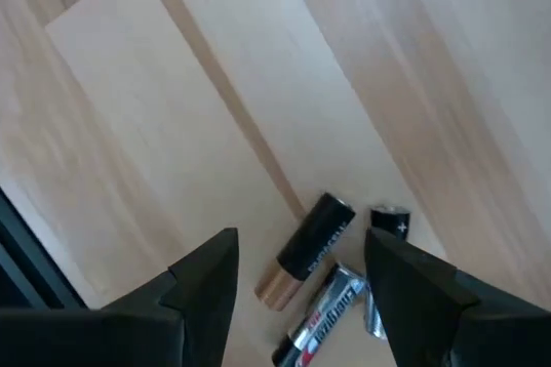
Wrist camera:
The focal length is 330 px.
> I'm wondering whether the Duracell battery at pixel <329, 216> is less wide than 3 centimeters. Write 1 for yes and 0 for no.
1
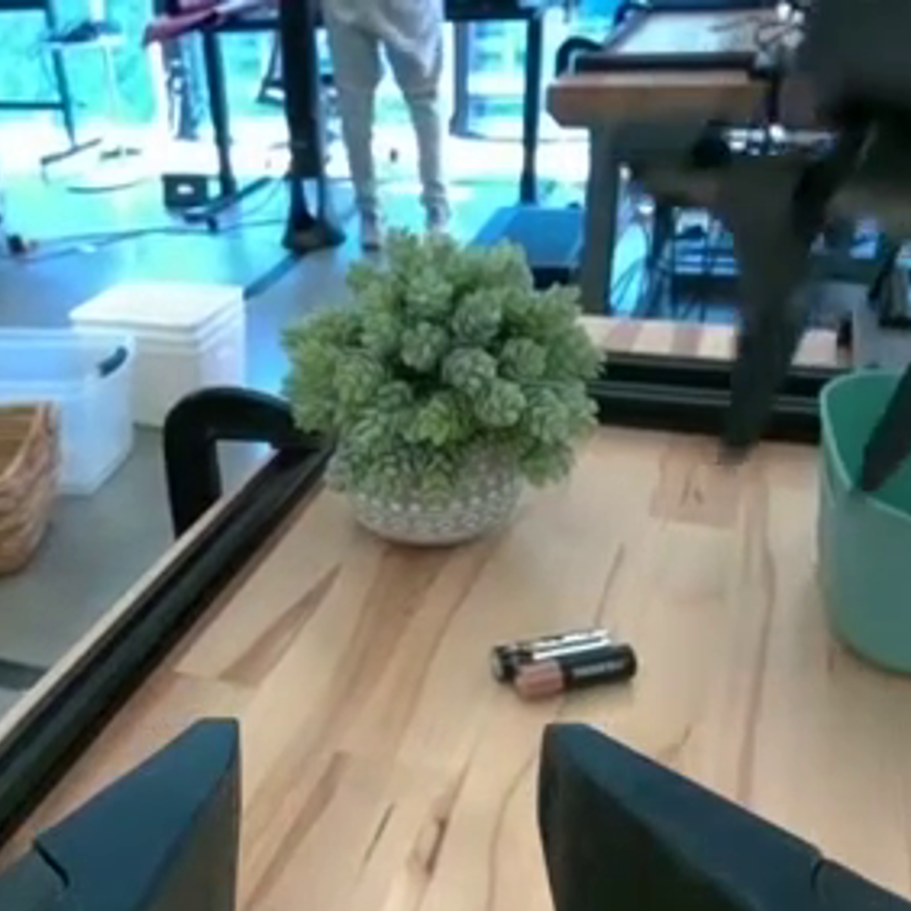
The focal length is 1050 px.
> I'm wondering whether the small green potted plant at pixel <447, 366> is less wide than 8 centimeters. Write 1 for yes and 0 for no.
0
